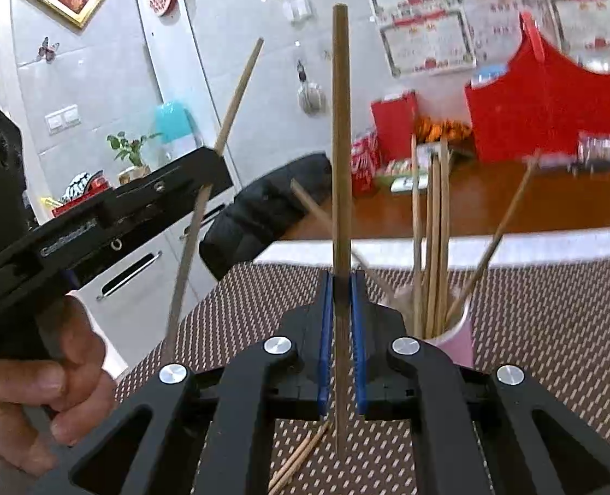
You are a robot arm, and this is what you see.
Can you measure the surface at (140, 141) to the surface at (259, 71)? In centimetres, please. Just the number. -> 61.7
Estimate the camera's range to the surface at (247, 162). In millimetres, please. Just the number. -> 1474
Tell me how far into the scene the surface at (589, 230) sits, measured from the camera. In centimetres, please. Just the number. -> 38.9
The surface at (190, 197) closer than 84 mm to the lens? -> no
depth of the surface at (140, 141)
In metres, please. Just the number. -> 1.320
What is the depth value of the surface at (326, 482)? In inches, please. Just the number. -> 10.0
